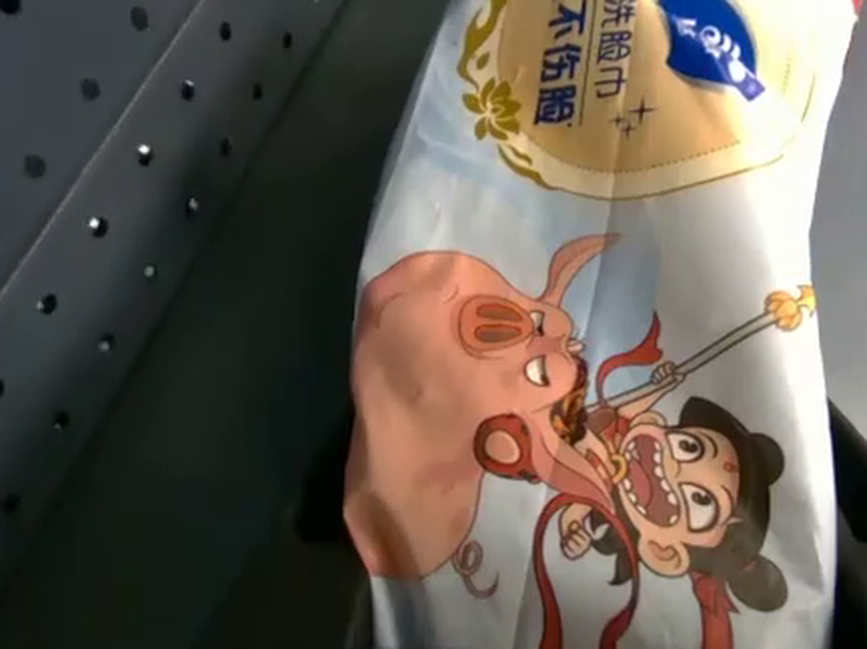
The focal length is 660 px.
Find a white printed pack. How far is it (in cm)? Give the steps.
Location: (591, 511)
Edges: (355, 342), (819, 361)
Apparent size = sqrt((819 - 355)^2 + (361 - 342)^2) = 464 px
Real size ≈ 7.0 cm
Distance = focal length * real size / apparent size = 660 * 7.0 / 464 = 10.0 cm
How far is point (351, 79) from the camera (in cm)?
24.5
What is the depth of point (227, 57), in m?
0.212
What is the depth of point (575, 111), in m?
0.115
